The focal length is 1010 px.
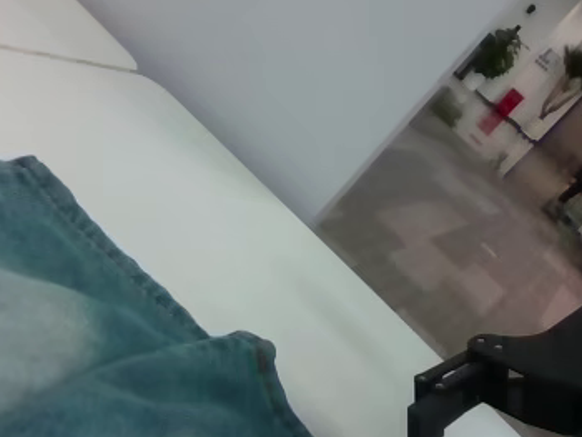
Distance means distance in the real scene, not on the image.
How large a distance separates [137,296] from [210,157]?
0.317 m

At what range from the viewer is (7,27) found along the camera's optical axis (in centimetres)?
74.1

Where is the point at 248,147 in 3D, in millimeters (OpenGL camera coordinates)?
(-39, 65, -925)

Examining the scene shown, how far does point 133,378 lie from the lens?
43.2 centimetres

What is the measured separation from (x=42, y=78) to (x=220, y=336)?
0.281 m

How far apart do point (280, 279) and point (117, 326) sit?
0.787ft

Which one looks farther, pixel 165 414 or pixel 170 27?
pixel 170 27

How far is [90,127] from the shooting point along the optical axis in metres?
0.699

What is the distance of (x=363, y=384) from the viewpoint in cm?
66.6

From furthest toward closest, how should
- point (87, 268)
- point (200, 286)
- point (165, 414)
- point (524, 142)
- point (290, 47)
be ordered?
point (524, 142), point (290, 47), point (200, 286), point (87, 268), point (165, 414)

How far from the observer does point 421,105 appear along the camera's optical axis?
88.5 centimetres

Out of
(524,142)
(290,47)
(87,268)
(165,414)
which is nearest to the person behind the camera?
(165,414)

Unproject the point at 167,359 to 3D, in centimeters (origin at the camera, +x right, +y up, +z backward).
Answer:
(-5.8, -6.6, -46.7)

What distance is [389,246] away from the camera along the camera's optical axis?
3915 mm

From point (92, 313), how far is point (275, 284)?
234 mm

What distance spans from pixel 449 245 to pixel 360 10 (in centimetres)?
382.1

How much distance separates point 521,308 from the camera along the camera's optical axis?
4.618 metres

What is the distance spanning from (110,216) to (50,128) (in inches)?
3.36

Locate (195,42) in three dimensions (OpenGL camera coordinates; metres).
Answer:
(-0.087, 0.160, -0.929)

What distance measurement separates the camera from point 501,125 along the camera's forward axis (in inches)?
248.25

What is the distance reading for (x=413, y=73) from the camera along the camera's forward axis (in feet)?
2.881

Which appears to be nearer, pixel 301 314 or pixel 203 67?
pixel 301 314

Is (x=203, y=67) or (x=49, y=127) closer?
(x=49, y=127)
